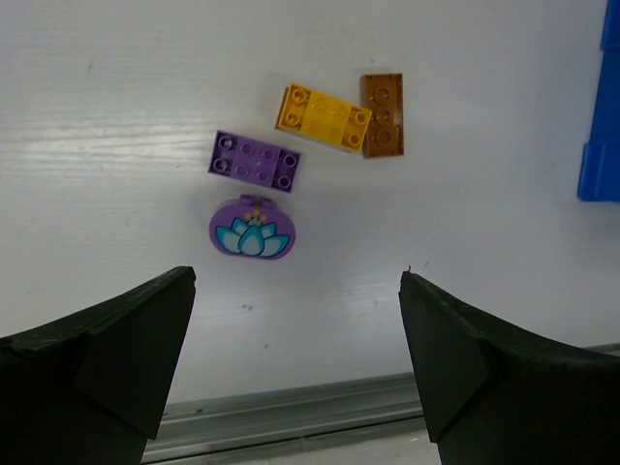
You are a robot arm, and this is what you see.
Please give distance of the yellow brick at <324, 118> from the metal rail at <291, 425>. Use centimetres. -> About 27.7 cm.
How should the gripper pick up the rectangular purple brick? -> The gripper should close gently on two opposite sides of the brick, taking care not to disturb the neighbouring pieces.
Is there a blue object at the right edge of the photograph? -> Yes, a blue object is partly visible at the right edge.
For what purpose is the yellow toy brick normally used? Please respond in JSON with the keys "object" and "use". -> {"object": "yellow toy brick", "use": "connecting with other bricks to build toy structures"}
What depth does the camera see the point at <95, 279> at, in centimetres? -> About 29.0 cm.
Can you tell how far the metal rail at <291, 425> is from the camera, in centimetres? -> About 35.6 cm.
